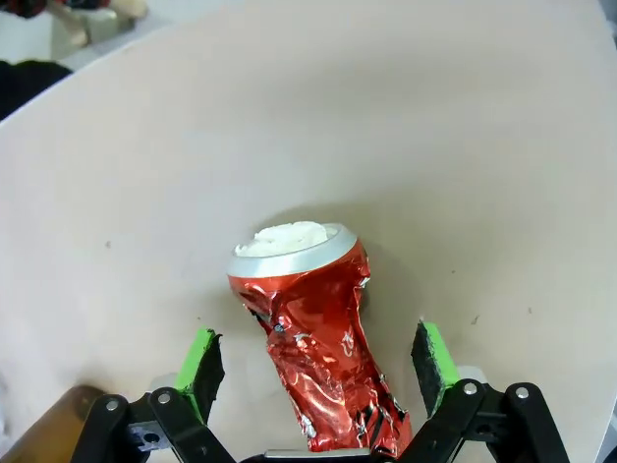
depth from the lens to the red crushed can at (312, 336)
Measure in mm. I'd estimate 131 mm.
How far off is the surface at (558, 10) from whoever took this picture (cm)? 13.4 cm.
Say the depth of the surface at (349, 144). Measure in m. About 0.156 m from the camera.
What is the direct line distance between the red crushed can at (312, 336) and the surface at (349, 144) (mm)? Best guess: 85 mm.
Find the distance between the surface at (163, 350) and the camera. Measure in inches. 7.2 in or so.
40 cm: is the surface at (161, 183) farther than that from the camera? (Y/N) N
